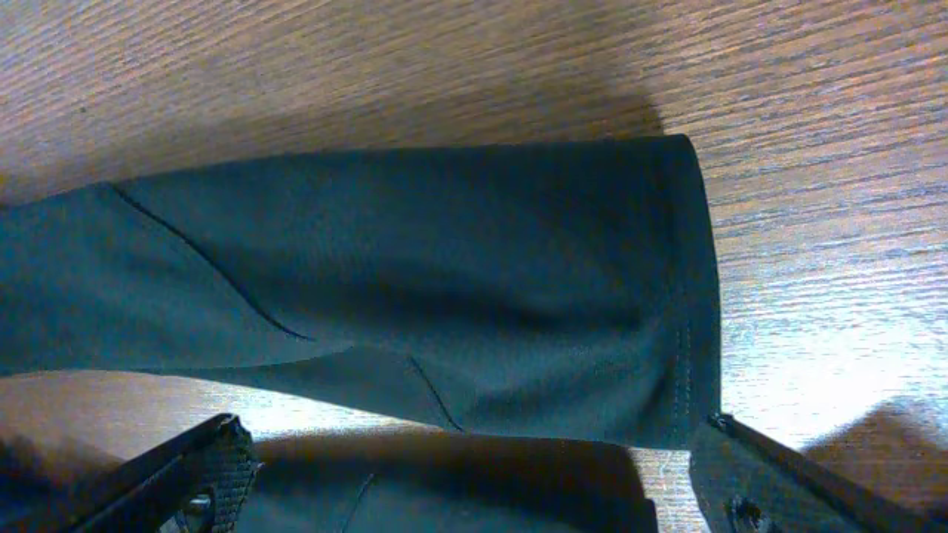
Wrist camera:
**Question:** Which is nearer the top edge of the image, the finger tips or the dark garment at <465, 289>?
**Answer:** the dark garment at <465, 289>

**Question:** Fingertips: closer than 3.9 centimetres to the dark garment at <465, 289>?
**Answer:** no

